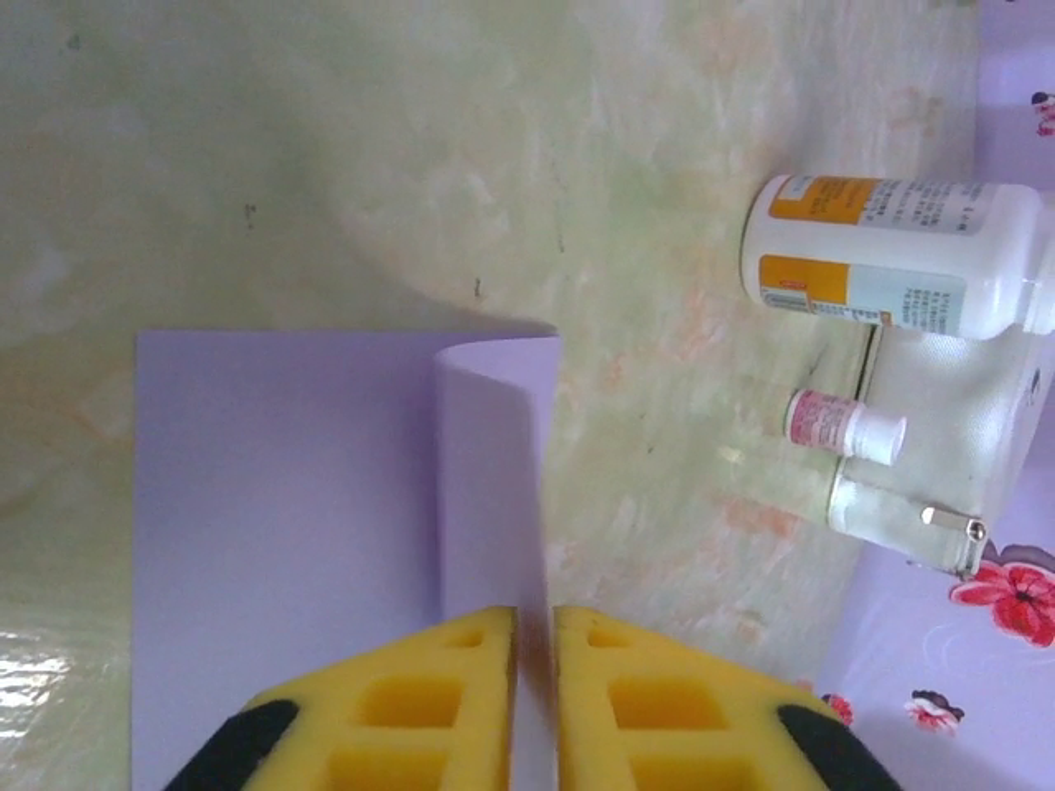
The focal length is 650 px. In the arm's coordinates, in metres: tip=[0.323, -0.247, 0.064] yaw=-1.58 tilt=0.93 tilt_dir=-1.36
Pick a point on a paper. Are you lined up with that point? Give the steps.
Paper: pixel (305, 460)
Where the gripper would land if lowered vertically: (336, 498)
Gap right in the image ≈ -0.005 m
Gap up in the image ≈ 0.010 m
Image right, in the arm's axes = (cos(yaw), sin(yaw)) = (cos(-1.58), sin(-1.58)) = (-0.009, -1.000)
Image up, in the arm's axes = (-sin(yaw), cos(yaw)) = (1.000, -0.009)
Move = gap right × image right + gap up × image up = -0.005 × (-0.009, -1.000) + 0.010 × (1.000, -0.009) = (0.010, 0.005) m
Target = tip + move = (0.323, -0.247) + (0.010, 0.005) = (0.333, -0.242) m
Distance to move = √(0.010² + 0.005²) = 0.011 m
Lined up (within 0.02 m)? 0.011 < 0.02, so yes
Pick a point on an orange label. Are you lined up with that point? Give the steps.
Orange label: pixel (833, 198)
Where the gripper would land if lowered vertically: (336, 498)
Gap right in the image ≈ 0.186 m
Gap up in the image ≈ 0.052 m
Image right, in the arm's axes = (cos(yaw), sin(yaw)) = (cos(-1.58), sin(-1.58)) = (-0.009, -1.000)
Image up, in the arm's axes = (-sin(yaw), cos(yaw)) = (1.000, -0.009)
Move = gap right × image right + gap up × image up = 0.186 × (-0.009, -1.000) + 0.052 × (1.000, -0.009) = (0.050, -0.186) m
Target = tip + move = (0.323, -0.247) + (0.050, -0.186) = (0.373, -0.433) m
Distance to move = √(0.050² + (-0.186)²) = 0.193 m
Lined up (within 0.02 m)? 0.193 ≥ 0.02, so no
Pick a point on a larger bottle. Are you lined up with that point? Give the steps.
Larger bottle: pixel (932, 256)
Where the gripper would land if lowered vertically: (336, 498)
Gap right in the image ≈ 0.177 m
Gap up in the image ≈ 0.036 m
Image right, in the arm's axes = (cos(yaw), sin(yaw)) = (cos(-1.58), sin(-1.58)) = (-0.009, -1.000)
Image up, in the arm's axes = (-sin(yaw), cos(yaw)) = (1.000, -0.009)
Move = gap right × image right + gap up × image up = 0.177 × (-0.009, -1.000) + 0.036 × (1.000, -0.009) = (0.034, -0.177) m
Target = tip + move = (0.323, -0.247) + (0.034, -0.177) = (0.357, -0.424) m
Distance to move = √(0.034² + (-0.177)²) = 0.180 m
Lined up (within 0.02 m)? 0.180 ≥ 0.02, so no
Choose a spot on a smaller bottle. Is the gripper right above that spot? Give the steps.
Smaller bottle: pixel (821, 421)
Where the gripper would land if lowered vertically: (336, 498)
Gap right in the image ≈ 0.264 m
Gap up in the image ≈ -0.058 m (measured in the arm's xy plane; from this camera angle, the point appears above the landing spot)
Image right, in the arm's axes = (cos(yaw), sin(yaw)) = (cos(-1.58), sin(-1.58)) = (-0.009, -1.000)
Image up, in the arm's axes = (-sin(yaw), cos(yaw)) = (1.000, -0.009)
Move = gap right × image right + gap up × image up = 0.264 × (-0.009, -1.000) + (-0.058) × (1.000, -0.009) = (-0.060, -0.263) m
Target = tip + move = (0.323, -0.247) + (-0.060, -0.263) = (0.263, -0.510) m
Distance to move = √((-0.060)² + (-0.263)²) = 0.270 m
Lined up (within 0.02 m)? 0.270 ≥ 0.02, so no
